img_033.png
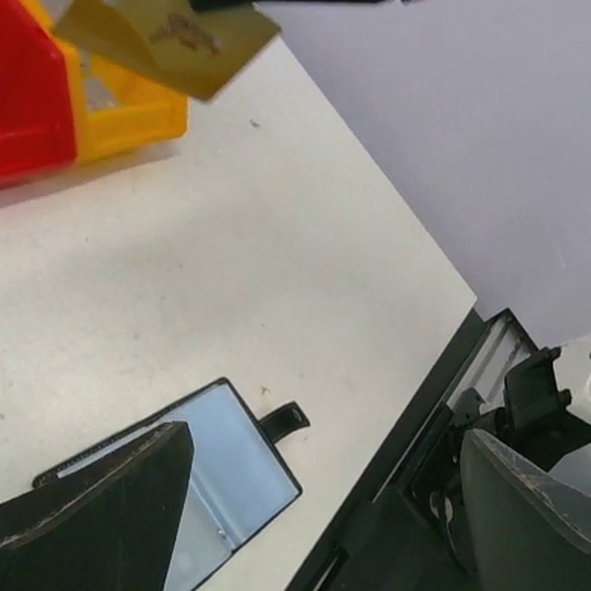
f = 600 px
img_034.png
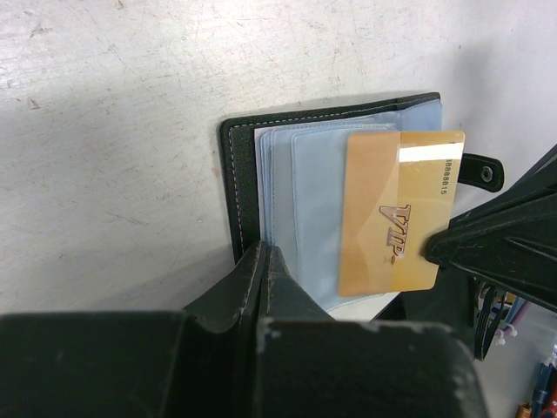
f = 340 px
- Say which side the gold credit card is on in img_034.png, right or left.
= right
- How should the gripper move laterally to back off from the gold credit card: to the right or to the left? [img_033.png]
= right
